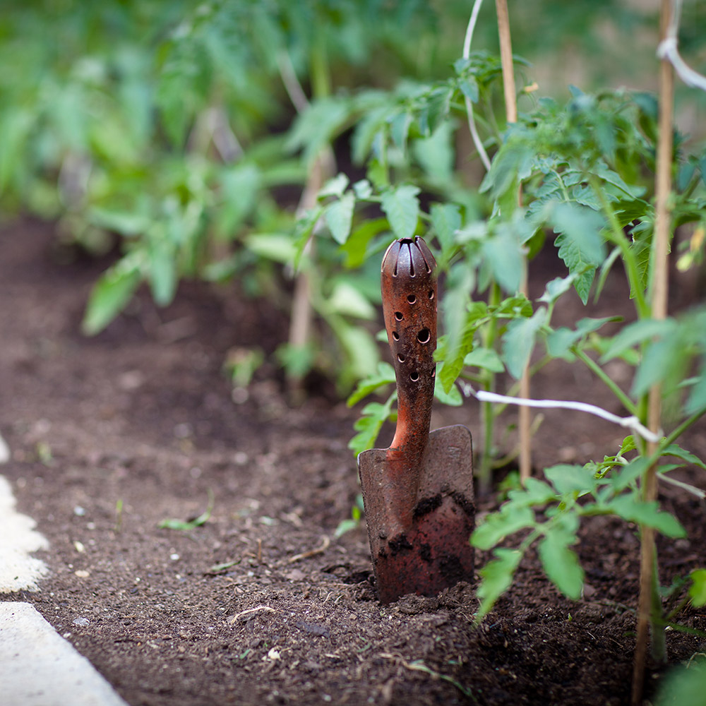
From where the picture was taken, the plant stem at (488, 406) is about 79.8 centimetres away.
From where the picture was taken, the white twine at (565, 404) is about 58.6 centimetres away.
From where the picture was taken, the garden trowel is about 69.4 centimetres away.
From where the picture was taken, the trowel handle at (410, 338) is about 64.7 centimetres away.
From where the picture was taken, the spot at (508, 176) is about 56.5 centimetres away.
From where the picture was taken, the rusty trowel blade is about 71.1 centimetres away.
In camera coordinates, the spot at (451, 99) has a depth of 71.6 centimetres.
